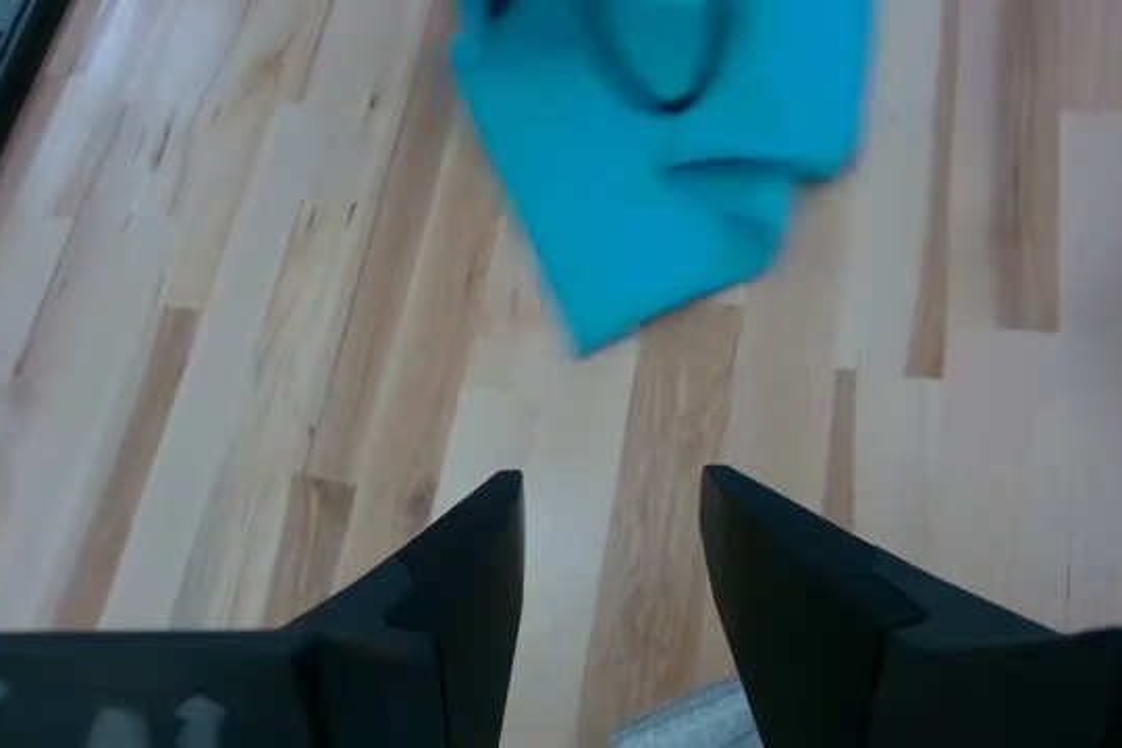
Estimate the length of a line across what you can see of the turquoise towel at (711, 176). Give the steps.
Actual span ≈ 17.4 cm
Endpoints: (499, 176), (832, 176)
Apparent span = 832 − 499 = 333 px
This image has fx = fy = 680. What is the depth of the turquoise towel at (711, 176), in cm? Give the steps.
Distance = focal length × actual span / apparent span = 680 × 17.4 / 333 = 35.5 cm
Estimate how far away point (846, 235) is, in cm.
32.0
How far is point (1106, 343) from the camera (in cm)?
28.0
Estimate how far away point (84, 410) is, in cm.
40.2
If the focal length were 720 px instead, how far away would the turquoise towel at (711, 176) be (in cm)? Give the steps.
Distance = focal length × actual span / apparent span = 720 × 17.4 / 333 = 37.6 cm
